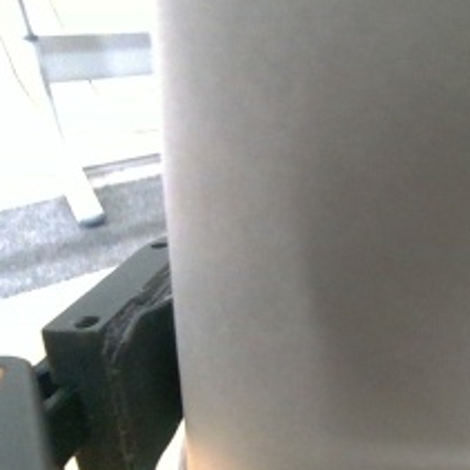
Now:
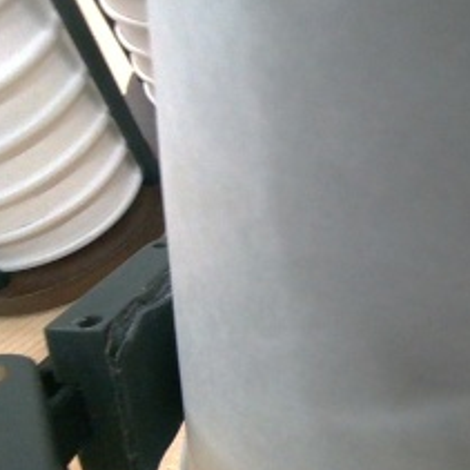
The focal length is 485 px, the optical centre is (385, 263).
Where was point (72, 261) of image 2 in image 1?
out of view
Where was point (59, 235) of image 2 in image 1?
out of view
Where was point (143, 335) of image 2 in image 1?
on the gripper
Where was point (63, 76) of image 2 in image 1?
out of view
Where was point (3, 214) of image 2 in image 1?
out of view
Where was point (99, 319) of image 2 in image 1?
on the gripper
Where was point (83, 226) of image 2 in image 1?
out of view
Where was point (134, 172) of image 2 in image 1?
out of view
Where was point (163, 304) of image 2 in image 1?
on the gripper
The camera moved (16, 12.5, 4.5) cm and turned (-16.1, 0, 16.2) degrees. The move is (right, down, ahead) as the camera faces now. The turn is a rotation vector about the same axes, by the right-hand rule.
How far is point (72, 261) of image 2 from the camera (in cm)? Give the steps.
Match in image 1: out of view, so can't triangulate
Depth ≈ 17.3 cm
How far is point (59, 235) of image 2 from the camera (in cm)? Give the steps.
Match in image 1: out of view, so can't triangulate
Depth ≈ 16.6 cm
